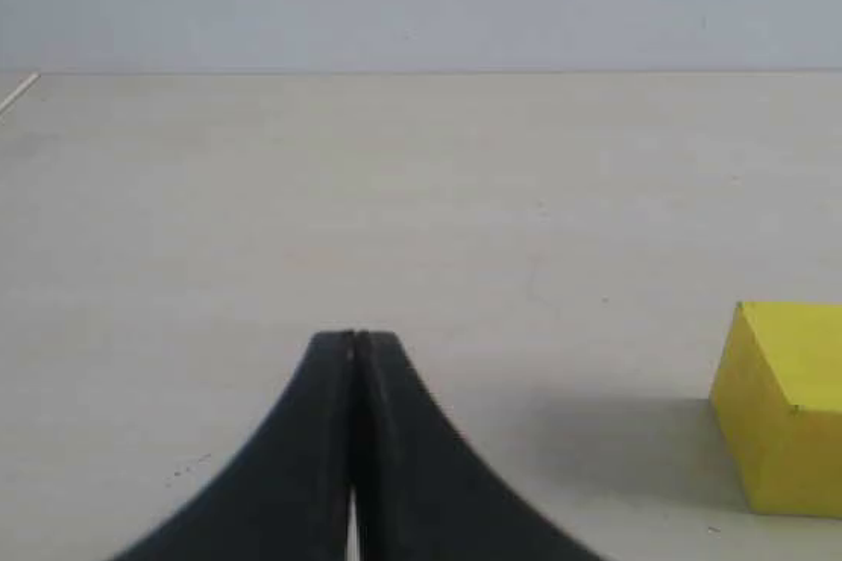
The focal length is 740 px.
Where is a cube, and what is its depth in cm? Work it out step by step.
Location: (786, 408)
Edge pixels: (776, 302), (776, 513)
Span in the image = 513 - 302 = 211 px
Real span ≈ 8.2 cm
Depth = focal length · real span / span in the image = 740 · 8.2 / 211 = 28.8 cm
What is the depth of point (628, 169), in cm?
51.6
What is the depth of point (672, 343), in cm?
37.4
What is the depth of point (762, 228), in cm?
45.0
